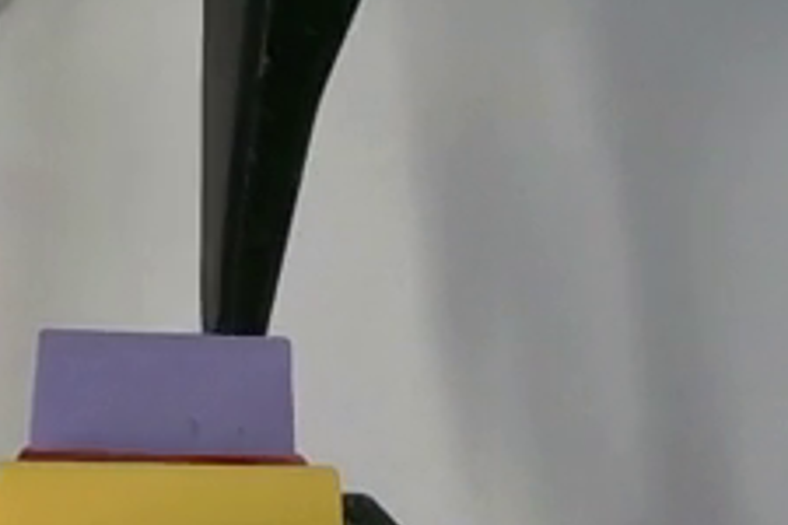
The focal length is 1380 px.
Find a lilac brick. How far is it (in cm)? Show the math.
Location: (113, 393)
Edge pixels: (35, 390), (294, 400)
Apparent span = √((294 − 35)² + (400 − 390)²) = 259 px
Physical span ≈ 3.2 cm
Depth = focal length × physical span / apparent span = 1380 × 3.2 / 259 = 17.1 cm
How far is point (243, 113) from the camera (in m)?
0.17
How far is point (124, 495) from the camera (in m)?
0.12
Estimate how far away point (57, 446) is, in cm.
16.4
